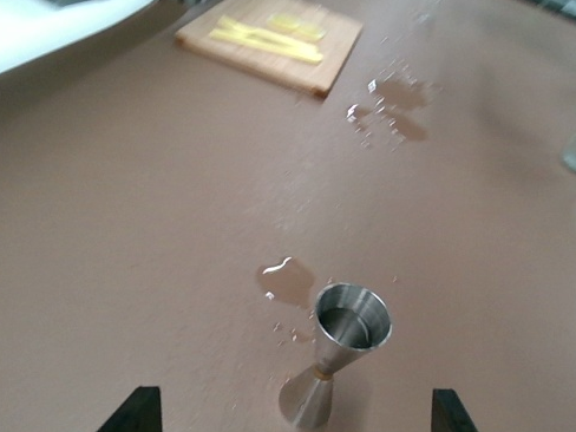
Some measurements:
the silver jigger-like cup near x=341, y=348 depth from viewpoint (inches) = 10.8
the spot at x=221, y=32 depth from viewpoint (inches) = 28.3
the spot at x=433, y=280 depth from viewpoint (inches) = 18.4
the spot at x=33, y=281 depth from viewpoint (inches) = 14.5
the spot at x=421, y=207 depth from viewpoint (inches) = 21.8
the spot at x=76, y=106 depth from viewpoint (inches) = 21.1
